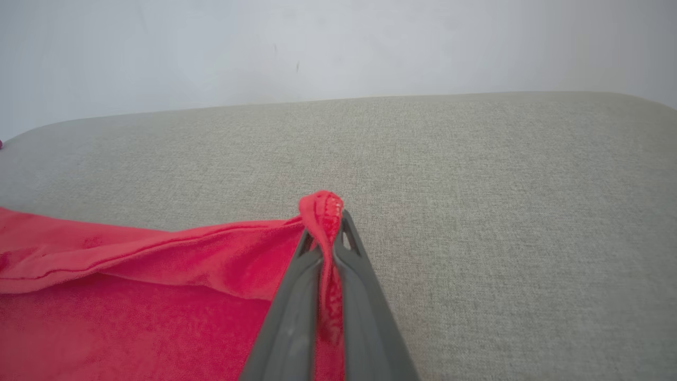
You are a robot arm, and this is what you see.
the depth at the surface at 559,206, in cm? Digits only.
16.6

Work out which of the surface at 605,215 and the surface at 447,125 is closer to the camera.
surface at 605,215

Where along the depth axis is the surface at 124,262, counting from the camera, in cm? Digits only.
15.3

